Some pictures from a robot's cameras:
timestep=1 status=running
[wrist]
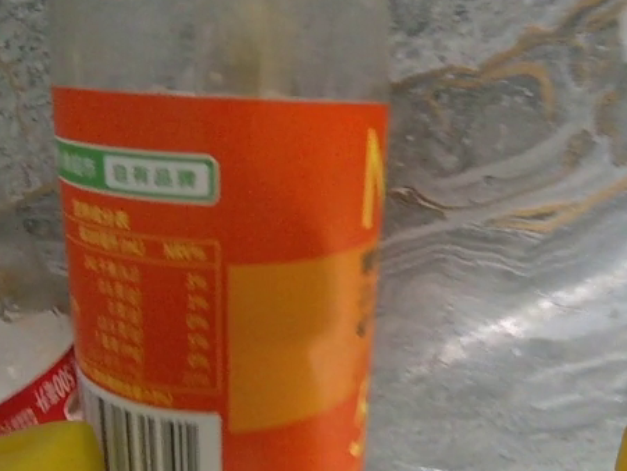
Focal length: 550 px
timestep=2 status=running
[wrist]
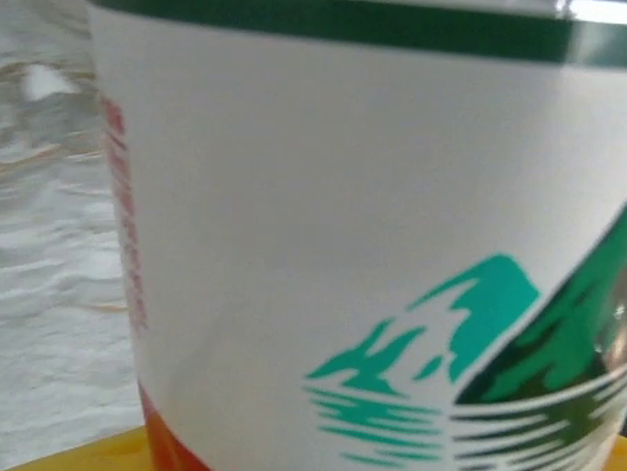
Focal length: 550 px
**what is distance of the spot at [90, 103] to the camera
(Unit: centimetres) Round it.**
28

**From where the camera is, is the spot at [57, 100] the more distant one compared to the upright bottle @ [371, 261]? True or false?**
true

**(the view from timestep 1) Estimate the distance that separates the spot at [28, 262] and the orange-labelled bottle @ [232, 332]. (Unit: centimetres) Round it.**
9

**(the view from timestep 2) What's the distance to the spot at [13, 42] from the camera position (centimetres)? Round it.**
27

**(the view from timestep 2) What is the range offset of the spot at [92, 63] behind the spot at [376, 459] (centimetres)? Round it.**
23

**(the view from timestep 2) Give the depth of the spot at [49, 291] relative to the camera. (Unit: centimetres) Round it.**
25

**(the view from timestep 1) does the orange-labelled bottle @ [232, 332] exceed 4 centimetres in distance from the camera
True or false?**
true

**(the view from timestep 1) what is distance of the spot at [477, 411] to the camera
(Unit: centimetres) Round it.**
15

